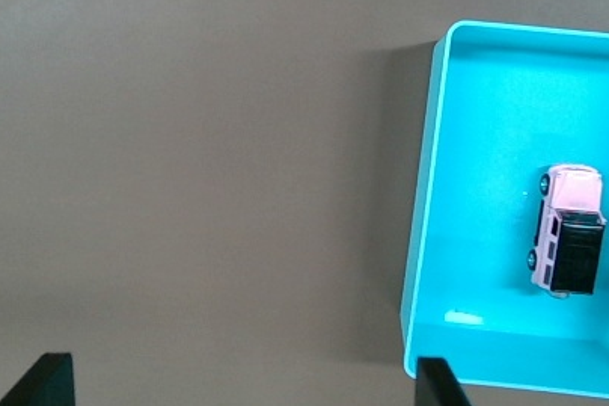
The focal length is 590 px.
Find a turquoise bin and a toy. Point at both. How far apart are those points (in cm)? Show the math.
Turquoise bin: pixel (523, 98), depth ≈ 56.7 cm
Toy: pixel (572, 224), depth ≈ 54.0 cm
Offset across the image ≈ 12.4 cm
Depth offset = 56.7 - 54.0 = 2.7 cm
Straight-line distance = √(offset across the image² + depth offset²) = √(12.4² + 2.7²) = 12.7 cm
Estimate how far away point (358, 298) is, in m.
0.60
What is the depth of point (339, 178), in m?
0.58
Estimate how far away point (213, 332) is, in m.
0.61
